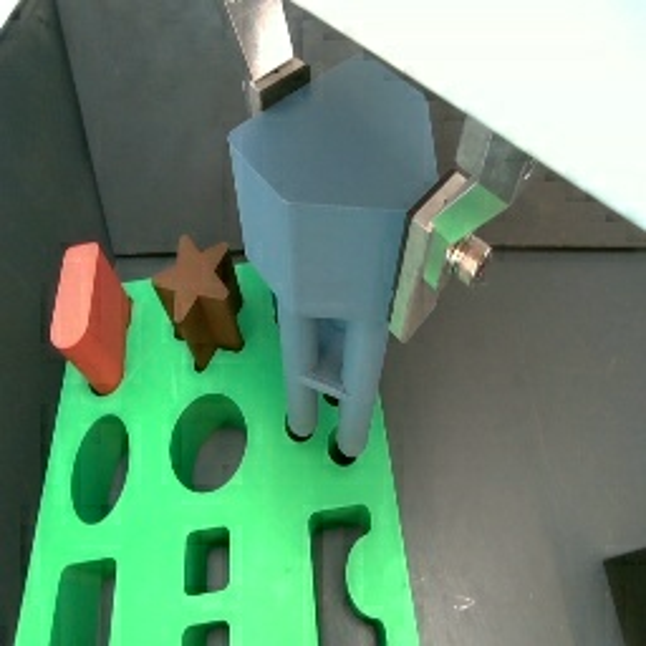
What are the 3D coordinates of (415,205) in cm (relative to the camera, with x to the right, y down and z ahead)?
(3.1, -2.8, 12.2)

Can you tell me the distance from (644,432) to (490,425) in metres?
0.118

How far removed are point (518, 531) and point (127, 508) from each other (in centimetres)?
27.1

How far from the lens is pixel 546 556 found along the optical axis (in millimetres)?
276

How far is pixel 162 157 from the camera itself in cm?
37.4

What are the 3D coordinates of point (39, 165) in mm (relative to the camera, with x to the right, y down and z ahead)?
(-231, -101, 327)

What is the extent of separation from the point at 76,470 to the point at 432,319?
0.295 m

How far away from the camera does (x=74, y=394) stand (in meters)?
0.286

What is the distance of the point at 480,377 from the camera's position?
332 millimetres

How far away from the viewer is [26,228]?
311 millimetres

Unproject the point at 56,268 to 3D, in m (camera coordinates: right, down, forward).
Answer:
(-0.222, -0.037, 0.336)

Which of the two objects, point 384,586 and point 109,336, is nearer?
point 384,586

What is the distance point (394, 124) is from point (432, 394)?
221 mm

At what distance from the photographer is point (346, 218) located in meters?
0.129

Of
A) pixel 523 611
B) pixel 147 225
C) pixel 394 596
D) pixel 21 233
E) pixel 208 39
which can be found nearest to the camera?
pixel 394 596

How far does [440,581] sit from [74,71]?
444 mm

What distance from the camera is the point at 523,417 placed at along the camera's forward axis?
0.316 meters

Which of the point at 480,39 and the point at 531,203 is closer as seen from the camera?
the point at 480,39

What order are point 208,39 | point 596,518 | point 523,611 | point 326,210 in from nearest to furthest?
point 326,210, point 523,611, point 596,518, point 208,39

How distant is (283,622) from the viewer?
224mm

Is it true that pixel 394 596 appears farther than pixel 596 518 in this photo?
No

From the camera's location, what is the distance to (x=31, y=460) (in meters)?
0.299

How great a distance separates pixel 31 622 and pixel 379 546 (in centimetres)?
20.7
